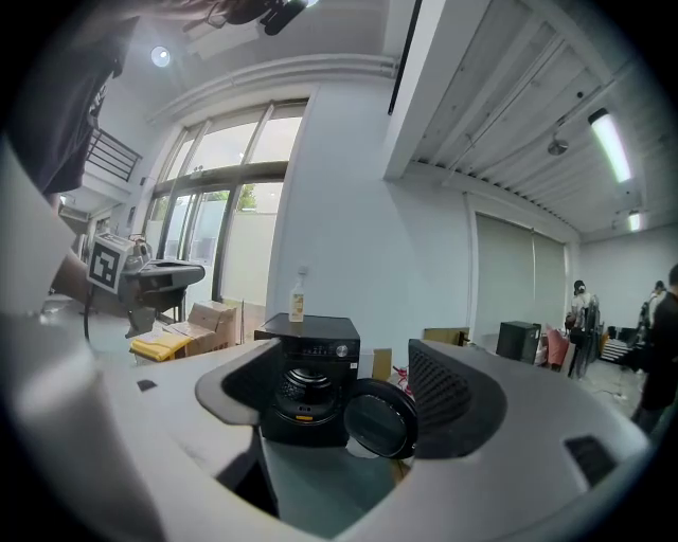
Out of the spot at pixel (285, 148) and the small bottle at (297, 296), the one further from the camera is the spot at pixel (285, 148).
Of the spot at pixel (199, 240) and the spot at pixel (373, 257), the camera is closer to the spot at pixel (373, 257).
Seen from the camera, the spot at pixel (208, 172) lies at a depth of 2.1 metres.
